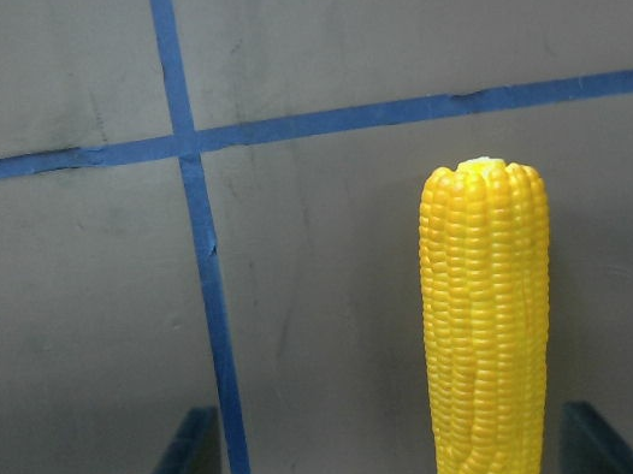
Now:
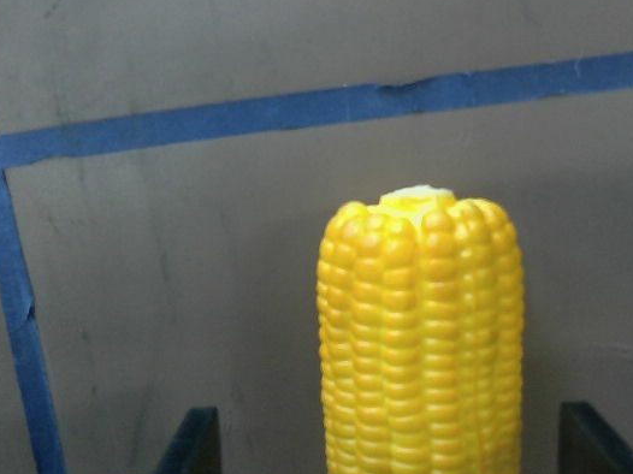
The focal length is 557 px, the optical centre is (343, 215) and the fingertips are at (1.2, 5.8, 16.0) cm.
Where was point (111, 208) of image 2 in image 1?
[271, 179]
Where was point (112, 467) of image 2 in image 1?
[267, 357]
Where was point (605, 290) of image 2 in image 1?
[601, 227]
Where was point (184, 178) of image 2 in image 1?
[320, 158]
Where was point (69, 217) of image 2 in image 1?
[242, 185]
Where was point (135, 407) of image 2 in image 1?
[283, 315]
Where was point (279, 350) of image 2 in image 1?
[383, 273]
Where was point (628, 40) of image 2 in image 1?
[613, 64]
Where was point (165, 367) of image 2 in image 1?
[304, 287]
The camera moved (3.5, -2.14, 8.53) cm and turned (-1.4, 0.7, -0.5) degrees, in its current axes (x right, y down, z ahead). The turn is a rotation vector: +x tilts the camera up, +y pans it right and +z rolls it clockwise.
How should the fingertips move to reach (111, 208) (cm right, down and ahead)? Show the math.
Same point in image 1: (271, 179)
Lens distortion: small
Without the rotation = (271, 179) rotated by (1.4, -0.7, 0.5) degrees = (264, 165)
Disparity in x = 264 − 111 = 153 px
Pixels from centre = 264 − 343 = -79 px
Depth = (focal length × move right − pixels from centre × move ahead) / disparity = (557 × 3.5 − (-79) × 8.53) / 153 = (1949.5 − (-673.87)) / 153 = 2623.37 / 153 = 17.1 cm
Right of the camera = (x − centre x) × depth / focal length = (111 − 343) × 17.1 / 557 = -7.1 cm
Down from the camera = (y − centre y) × depth / focal length = (208 − 215) × 17.1 / 557 = -0.2 cm
From the fingertips = (right, down, depth) − fingertips = (-7.1, -0.2, 17.1) − (1.2, 5.8, 16.0) = (-8.3, -6.0, 1.1) cm
Is that point where the fingertips would close? no
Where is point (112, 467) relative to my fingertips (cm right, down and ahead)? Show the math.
Same point in image 1: (267, 357)
Lens distortion: small
Without the rotation = (267, 357) rotated by (1.4, -0.7, 0.5) degrees = (259, 342)
Disparity in x = 259 − 112 = 147 px
Pixels from centre = 259 − 343 = -84 px
Depth = (focal length × move right − pixels from centre × move ahead) / disparity = (557 × 3.5 − (-84) × 8.53) / 147 = (1949.5 − (-716.52)) / 147 = 2666.02 / 147 = 18.1 cm
Right of the camera = (x − centre x) × depth / focal length = (112 − 343) × 18.1 / 557 = -7.5 cm
Down from the camera = (y − centre y) × depth / focal length = (467 − 215) × 18.1 / 557 = 8.2 cm
From the fingertips = (right, down, depth) − fingertips = (-7.5, 8.2, 18.1) − (1.2, 5.8, 16.0) = (-8.7, 2.4, 2.1) cm
Is that point where the fingertips would close? no
